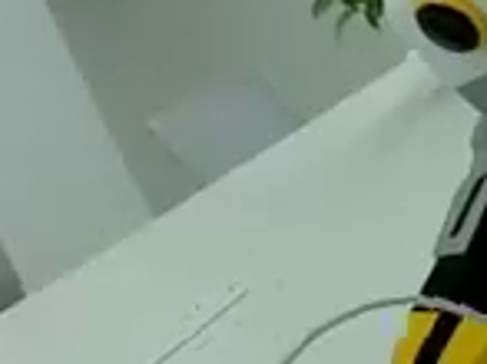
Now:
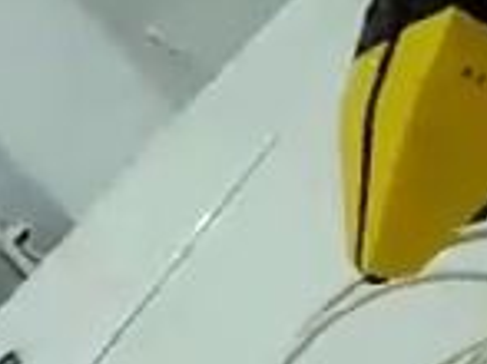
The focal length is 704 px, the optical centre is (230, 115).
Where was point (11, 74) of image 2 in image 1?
out of view
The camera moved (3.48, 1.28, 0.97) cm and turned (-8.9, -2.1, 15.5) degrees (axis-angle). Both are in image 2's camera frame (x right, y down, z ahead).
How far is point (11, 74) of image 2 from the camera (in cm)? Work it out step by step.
In image 1: out of view, so can't triangulate
Depth ≈ 282.2 cm
